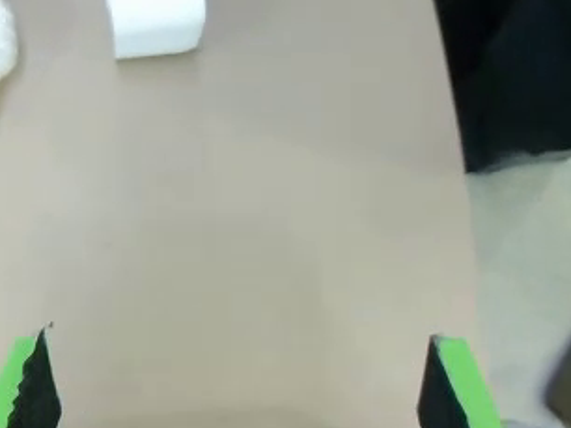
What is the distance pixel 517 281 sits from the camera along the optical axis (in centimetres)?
143.9

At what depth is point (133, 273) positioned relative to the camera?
366 millimetres

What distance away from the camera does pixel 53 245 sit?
0.356 m

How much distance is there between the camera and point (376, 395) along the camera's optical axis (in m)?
0.398

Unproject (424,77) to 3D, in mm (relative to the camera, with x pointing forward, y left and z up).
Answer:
(427, -91, 86)

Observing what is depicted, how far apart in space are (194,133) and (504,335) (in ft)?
3.969

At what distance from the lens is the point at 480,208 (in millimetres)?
1425

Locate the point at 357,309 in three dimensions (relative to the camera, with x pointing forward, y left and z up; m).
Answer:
(0.399, -0.043, -0.056)

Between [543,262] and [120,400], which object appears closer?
[120,400]

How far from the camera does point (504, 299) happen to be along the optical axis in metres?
1.427

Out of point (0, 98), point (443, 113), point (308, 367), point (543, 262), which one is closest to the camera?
point (0, 98)

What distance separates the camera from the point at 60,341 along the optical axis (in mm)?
353

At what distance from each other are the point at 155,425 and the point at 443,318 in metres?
0.184

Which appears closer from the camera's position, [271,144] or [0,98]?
[0,98]

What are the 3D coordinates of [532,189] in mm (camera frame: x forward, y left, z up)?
(1468, -560, 47)

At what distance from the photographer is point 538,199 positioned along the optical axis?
4.821 ft

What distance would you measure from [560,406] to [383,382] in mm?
1229

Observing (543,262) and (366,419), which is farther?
(543,262)

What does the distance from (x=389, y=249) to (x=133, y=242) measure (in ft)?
0.497

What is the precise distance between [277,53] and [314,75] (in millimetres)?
26

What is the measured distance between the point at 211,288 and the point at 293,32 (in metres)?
0.162

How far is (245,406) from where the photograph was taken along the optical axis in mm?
377

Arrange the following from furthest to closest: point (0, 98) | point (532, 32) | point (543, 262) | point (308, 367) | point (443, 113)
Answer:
point (543, 262) > point (532, 32) > point (443, 113) > point (308, 367) > point (0, 98)
